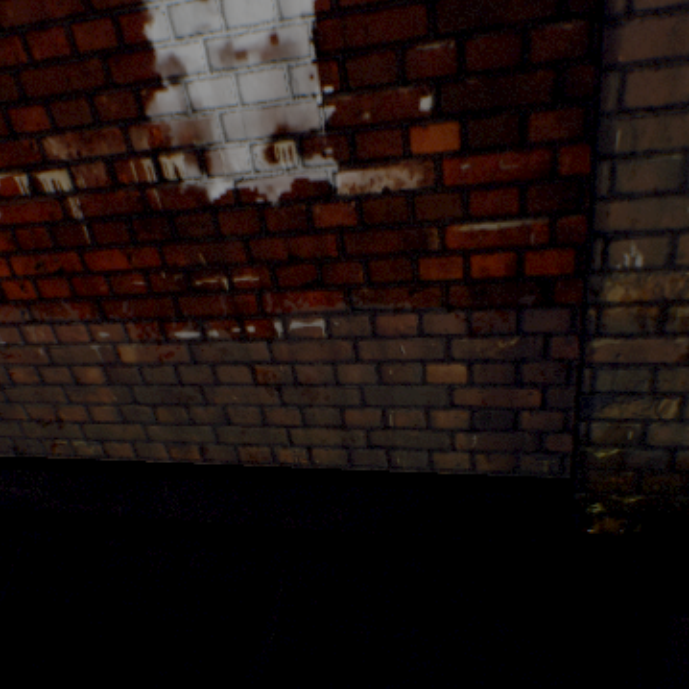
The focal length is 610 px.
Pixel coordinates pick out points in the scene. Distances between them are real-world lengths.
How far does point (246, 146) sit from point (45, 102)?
2.16ft

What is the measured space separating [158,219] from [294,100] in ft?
1.98

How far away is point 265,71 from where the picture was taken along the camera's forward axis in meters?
1.80

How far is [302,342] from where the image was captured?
2155 millimetres

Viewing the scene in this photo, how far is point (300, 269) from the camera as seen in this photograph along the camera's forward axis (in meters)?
2.03

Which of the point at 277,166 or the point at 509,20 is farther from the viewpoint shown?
the point at 277,166

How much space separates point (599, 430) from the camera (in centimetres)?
184

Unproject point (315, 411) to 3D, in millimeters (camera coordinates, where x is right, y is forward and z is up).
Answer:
(-111, 2273, -259)

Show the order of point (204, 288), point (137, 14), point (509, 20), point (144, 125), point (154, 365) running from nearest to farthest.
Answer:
point (509, 20) → point (137, 14) → point (144, 125) → point (204, 288) → point (154, 365)

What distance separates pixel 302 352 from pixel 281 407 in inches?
10.4

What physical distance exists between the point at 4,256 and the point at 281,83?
1.23 metres

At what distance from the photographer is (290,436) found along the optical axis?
2.35 metres

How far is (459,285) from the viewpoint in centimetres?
193

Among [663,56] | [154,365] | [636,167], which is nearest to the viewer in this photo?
[663,56]

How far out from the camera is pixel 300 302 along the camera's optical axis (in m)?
2.09

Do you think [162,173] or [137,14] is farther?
[162,173]

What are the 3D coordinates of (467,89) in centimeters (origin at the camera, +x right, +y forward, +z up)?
(32, 170, 65)

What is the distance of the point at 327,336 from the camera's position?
2.12 metres

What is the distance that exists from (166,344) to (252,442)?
50 cm

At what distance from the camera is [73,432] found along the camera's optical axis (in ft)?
8.59

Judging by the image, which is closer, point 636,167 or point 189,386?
point 636,167

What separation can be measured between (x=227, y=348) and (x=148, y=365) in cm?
36

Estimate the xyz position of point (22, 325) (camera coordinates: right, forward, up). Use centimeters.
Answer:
(-126, 241, 6)
